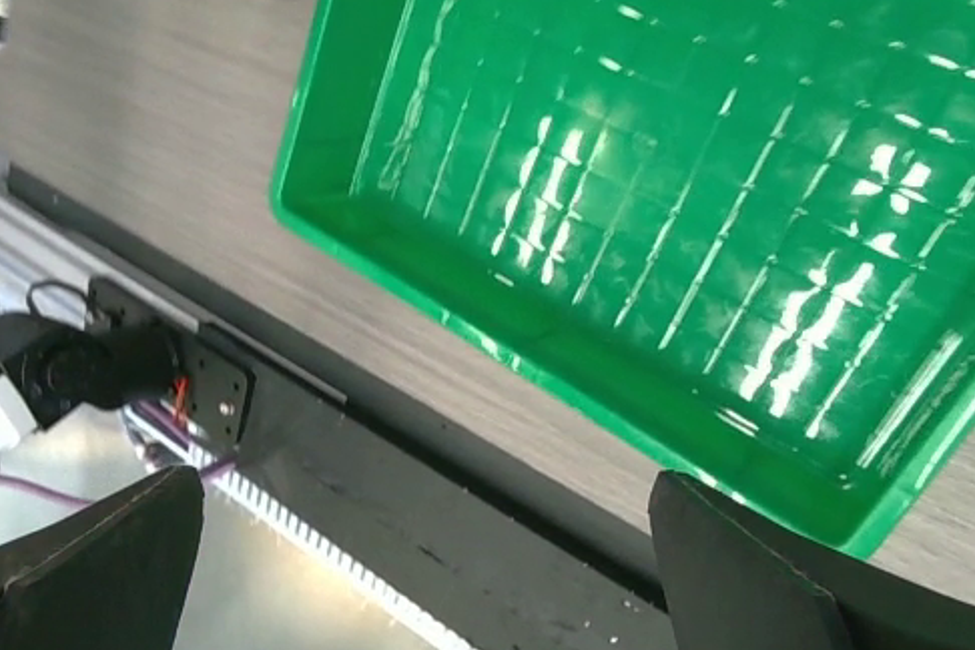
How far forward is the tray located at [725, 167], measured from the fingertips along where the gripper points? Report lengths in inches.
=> 9.7
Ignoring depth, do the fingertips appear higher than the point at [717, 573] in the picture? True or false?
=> True.
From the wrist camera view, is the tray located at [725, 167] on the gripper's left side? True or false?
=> False.
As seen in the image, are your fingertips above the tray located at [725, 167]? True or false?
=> False.
